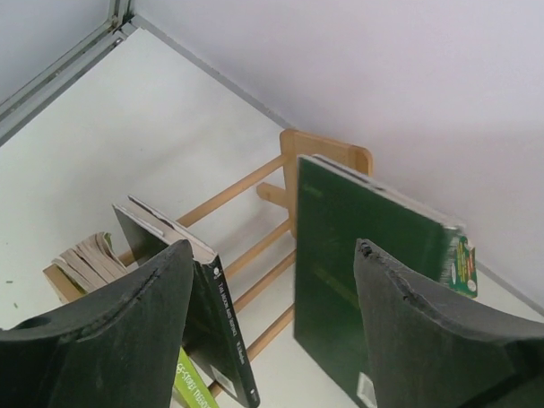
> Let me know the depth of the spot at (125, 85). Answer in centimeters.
64.1 cm
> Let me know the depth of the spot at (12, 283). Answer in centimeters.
47.3 cm
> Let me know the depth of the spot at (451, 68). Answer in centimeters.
56.5 cm
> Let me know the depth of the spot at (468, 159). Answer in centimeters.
67.5 cm
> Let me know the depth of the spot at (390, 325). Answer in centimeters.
10.0 cm
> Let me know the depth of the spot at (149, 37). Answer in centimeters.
70.1 cm
